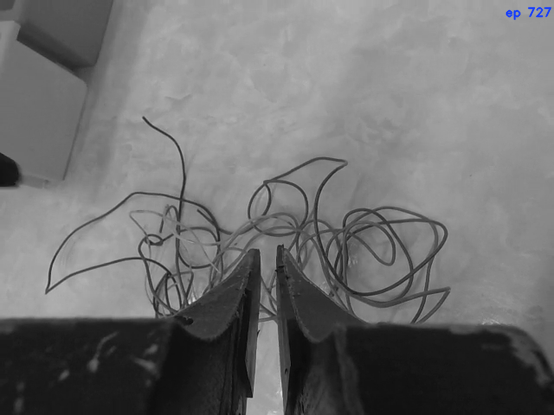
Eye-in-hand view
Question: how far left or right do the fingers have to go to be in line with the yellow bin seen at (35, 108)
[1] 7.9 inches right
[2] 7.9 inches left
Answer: [2]

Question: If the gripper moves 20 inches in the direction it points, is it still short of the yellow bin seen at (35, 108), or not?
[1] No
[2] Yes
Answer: [1]

